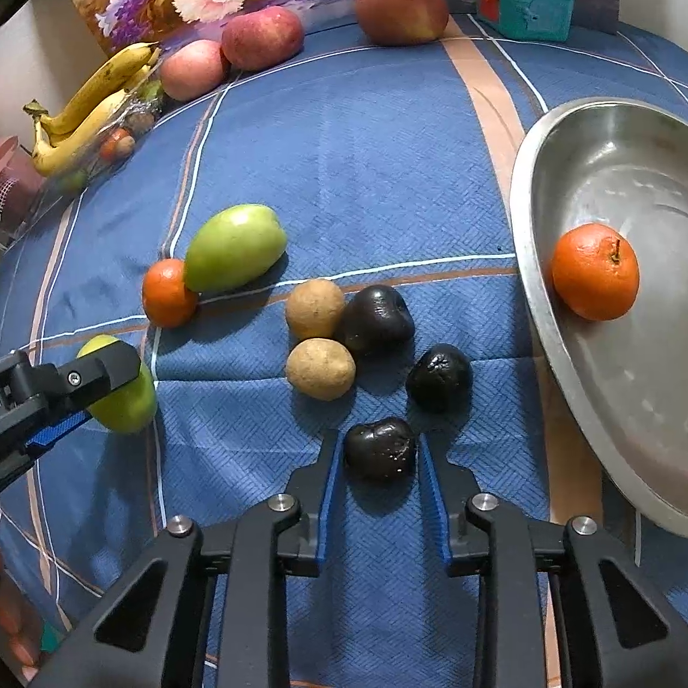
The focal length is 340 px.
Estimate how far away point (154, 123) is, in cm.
22.7
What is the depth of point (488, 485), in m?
0.120
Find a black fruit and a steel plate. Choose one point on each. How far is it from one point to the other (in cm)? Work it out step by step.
Black fruit: at (380, 450), depth ≈ 11.5 cm
Steel plate: at (652, 447), depth ≈ 10.6 cm
Offset in the image plane ≈ 12.0 cm
Depth offset = 11.5 − 10.6 = 0.9 cm
Total distance = √(offset in the image plane² + depth offset²) = √(12.0² + 0.9²) = 12.0 cm
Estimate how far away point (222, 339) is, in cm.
15.3
